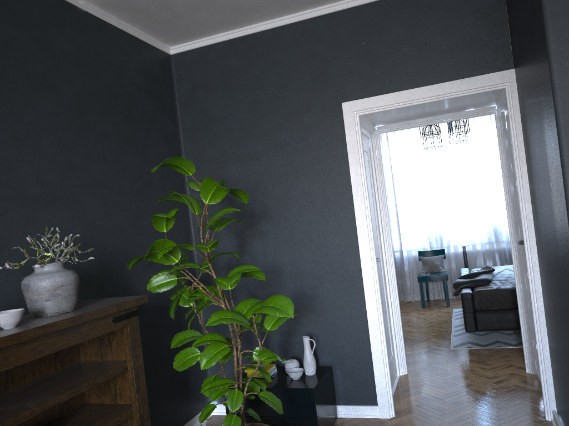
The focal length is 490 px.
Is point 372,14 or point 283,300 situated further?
point 372,14

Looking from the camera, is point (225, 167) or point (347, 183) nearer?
point (347, 183)

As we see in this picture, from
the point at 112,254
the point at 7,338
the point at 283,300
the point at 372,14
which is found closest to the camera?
the point at 7,338

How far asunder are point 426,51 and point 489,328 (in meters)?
2.90

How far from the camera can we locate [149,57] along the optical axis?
3738mm

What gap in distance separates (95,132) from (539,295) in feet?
9.81

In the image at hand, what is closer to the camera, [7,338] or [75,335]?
[7,338]

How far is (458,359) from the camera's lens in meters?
4.65

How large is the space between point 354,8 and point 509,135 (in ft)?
5.33

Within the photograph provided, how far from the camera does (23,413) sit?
1912 mm

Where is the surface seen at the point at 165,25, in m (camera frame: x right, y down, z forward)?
(-0.86, -1.42, 3.59)

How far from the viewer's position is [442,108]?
3.93 m

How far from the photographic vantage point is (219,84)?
3894 millimetres

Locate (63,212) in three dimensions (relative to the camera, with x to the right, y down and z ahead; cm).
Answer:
(-123, -5, 274)

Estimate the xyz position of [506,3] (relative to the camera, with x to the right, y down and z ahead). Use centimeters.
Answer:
(143, -140, 317)

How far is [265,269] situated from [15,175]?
1.90 metres

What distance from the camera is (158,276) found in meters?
2.86

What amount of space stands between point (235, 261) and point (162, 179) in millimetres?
847

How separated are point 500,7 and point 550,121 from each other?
1.36 metres

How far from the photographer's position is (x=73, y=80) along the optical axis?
2.94 metres

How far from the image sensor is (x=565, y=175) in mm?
2108

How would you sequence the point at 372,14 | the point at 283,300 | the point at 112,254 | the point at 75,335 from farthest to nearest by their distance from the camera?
the point at 372,14 → the point at 112,254 → the point at 283,300 → the point at 75,335

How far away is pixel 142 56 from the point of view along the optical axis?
3648mm
